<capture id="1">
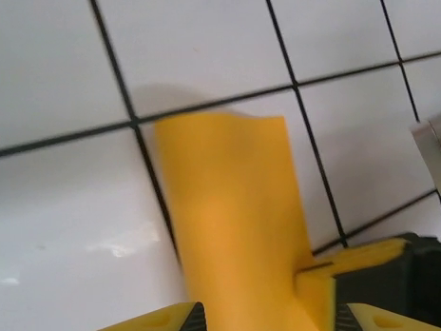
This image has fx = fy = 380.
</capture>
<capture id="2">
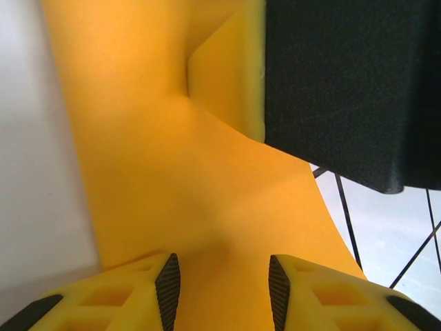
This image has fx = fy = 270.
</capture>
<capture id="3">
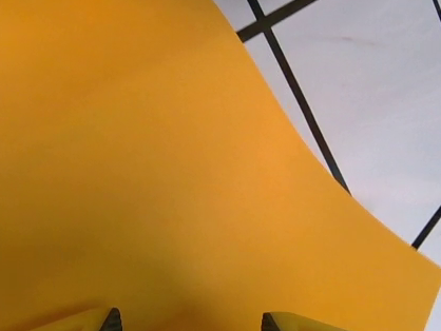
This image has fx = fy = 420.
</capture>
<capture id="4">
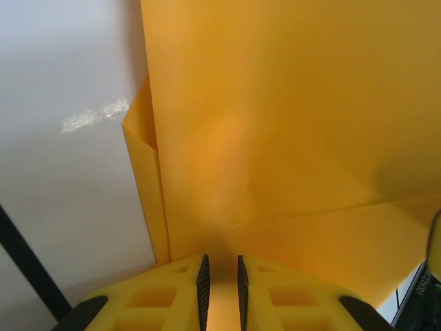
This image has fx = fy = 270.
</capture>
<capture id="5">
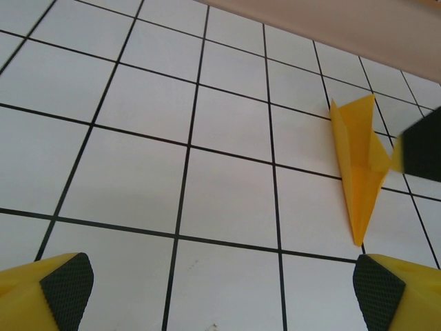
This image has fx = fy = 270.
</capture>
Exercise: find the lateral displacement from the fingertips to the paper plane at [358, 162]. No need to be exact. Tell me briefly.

Estimate: 17 centimeters to the right.

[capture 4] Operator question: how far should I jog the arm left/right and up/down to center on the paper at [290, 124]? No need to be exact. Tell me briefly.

Jog 2 centimeters to the right and 4 centimeters up.

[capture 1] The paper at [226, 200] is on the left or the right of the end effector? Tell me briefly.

Left, no doubt.

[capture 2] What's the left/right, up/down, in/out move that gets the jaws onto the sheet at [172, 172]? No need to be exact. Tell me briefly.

2 centimeters to the left, 3 centimeters up and 2 centimeters forward in the gripper frame.

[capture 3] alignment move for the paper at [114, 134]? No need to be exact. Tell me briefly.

Roughly 2 centimeters to the left and 4 centimeters up.

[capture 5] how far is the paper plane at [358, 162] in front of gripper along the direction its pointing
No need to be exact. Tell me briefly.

Something like 24 centimeters.

